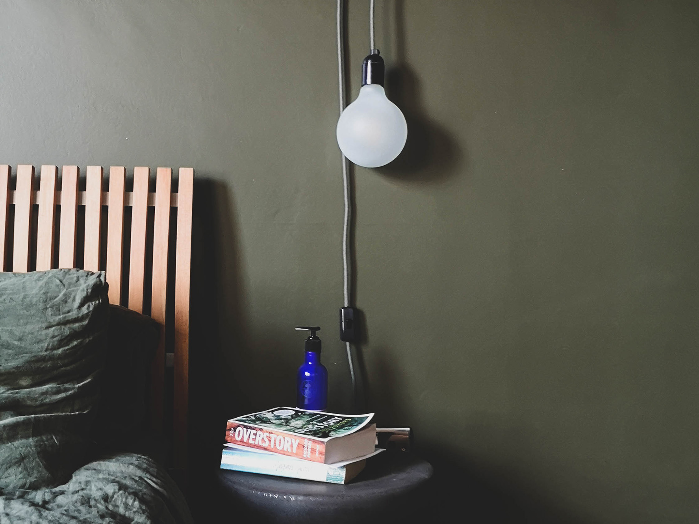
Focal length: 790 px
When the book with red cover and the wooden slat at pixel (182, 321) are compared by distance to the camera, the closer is the book with red cover.
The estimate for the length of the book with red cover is 0.2 metres.
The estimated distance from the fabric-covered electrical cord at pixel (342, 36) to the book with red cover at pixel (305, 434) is 0.7 metres.
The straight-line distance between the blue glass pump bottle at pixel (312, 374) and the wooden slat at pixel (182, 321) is 0.2 metres.
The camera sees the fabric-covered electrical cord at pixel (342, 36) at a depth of 1.3 metres.
